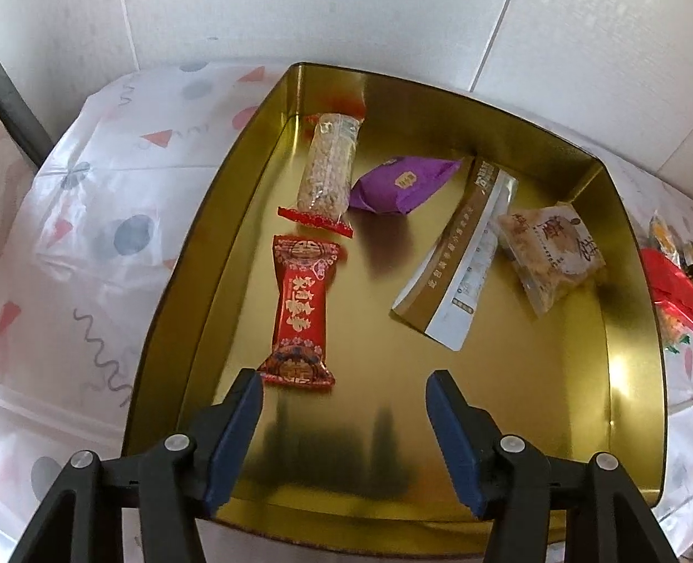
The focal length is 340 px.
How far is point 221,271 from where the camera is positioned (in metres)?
0.18

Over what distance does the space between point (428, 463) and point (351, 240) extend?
13.7cm

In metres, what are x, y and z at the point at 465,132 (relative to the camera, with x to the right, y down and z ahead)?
(0.099, -0.123, 0.251)

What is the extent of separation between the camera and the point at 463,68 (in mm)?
310

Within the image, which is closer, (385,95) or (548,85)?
(385,95)

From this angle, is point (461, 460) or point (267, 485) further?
point (267, 485)

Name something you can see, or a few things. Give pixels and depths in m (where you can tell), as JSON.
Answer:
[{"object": "gold tin", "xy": [635, 342]}, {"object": "gold-and-white sachet", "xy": [463, 259], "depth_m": 0.205}, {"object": "purple packet", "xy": [402, 187], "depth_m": 0.187}, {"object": "clear nut bar", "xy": [327, 170]}, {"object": "red packet", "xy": [299, 312], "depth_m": 0.163}, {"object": "clear pastry packet", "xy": [552, 253]}]

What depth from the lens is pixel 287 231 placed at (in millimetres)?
206

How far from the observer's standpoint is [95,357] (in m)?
0.15

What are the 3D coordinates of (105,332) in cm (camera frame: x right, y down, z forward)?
(-14.2, 3.0, 16.3)

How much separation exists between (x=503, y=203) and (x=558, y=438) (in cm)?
17.0

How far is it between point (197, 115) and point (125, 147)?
69 mm

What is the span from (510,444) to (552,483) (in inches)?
0.64

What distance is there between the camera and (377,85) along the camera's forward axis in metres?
0.23

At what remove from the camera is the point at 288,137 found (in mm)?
245

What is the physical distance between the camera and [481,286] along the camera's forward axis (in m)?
0.20

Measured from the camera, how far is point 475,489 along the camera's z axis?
66mm

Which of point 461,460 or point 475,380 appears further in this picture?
point 475,380
